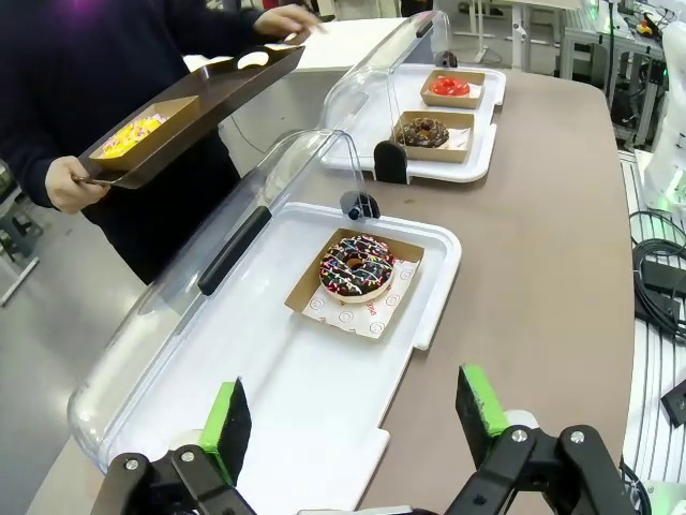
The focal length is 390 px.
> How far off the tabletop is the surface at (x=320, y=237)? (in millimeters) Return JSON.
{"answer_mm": 15}
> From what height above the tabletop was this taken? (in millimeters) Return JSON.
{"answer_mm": 401}
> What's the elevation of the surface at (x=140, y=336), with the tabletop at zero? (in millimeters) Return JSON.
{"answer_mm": 178}
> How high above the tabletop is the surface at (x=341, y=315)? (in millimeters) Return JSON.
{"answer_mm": 22}
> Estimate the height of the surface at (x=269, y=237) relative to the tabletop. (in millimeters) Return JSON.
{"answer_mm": 16}
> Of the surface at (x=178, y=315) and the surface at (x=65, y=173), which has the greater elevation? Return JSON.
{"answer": "surface at (x=65, y=173)"}
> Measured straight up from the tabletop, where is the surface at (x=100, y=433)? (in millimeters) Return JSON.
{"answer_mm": 180}
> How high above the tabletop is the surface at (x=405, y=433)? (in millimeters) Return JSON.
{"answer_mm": 0}
